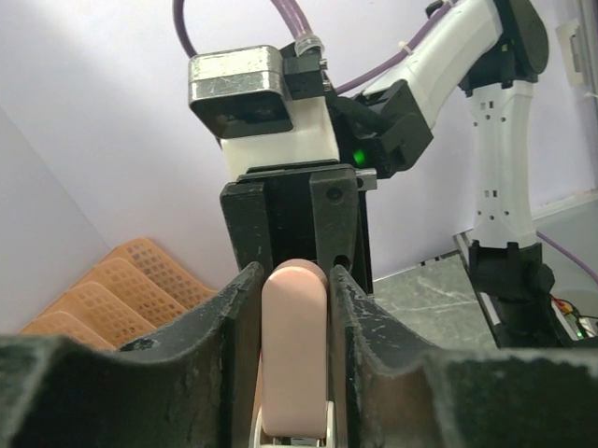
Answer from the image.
1. i need the depth for the spot at pixel [533, 81]
The spot at pixel [533, 81] sits 440 mm from the camera.
2. If I drew a straight line from the spot at pixel [348, 361] to the spot at pixel [288, 316], how long would it be?
The distance of the spot at pixel [348, 361] from the spot at pixel [288, 316] is about 47 mm.
3. The spot at pixel [482, 278] and the spot at pixel [311, 206]: distance?
The distance of the spot at pixel [482, 278] from the spot at pixel [311, 206] is about 381 mm.
4. Find the depth of the spot at pixel [348, 361].
In camera coordinates, the spot at pixel [348, 361] has a depth of 83 mm.
5. Distance of the spot at pixel [216, 199] from the lens?
From where the picture was taken, the spot at pixel [216, 199] is about 835 mm away.
6. Given the spot at pixel [385, 284] and the spot at pixel [482, 278], return the one farther from the camera.
Looking at the spot at pixel [385, 284] and the spot at pixel [482, 278], the one further back is the spot at pixel [385, 284].
7. distance camera the spot at pixel [288, 316]
Along the camera's viewing axis, the spot at pixel [288, 316] is 127 mm out.
